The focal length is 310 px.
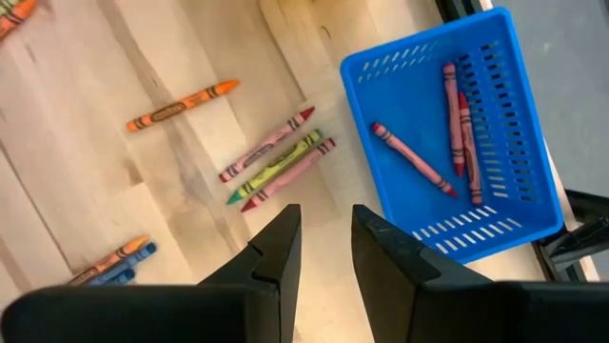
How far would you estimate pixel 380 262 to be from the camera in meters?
0.078

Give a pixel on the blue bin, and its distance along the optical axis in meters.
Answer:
(457, 133), 0.244 meters

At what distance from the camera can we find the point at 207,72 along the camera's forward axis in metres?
0.241

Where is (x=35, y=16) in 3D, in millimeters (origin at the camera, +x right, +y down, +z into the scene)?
(-201, -115, 232)

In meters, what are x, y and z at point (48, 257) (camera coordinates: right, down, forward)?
(-0.205, 0.071, 0.247)

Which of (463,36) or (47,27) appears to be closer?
(463,36)

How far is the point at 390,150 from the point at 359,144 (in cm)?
2.6

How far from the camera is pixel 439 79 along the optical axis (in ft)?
0.810

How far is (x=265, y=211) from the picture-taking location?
0.253 metres

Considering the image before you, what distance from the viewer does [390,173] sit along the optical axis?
0.252 m

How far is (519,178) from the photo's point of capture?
0.728ft

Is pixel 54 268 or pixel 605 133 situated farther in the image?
pixel 605 133

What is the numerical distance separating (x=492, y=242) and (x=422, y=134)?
9.4cm

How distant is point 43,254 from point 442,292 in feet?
1.005

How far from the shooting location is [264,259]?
0.067 metres

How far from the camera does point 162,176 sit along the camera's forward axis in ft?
0.808

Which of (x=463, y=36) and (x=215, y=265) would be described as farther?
(x=215, y=265)

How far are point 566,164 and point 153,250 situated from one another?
4.640 ft
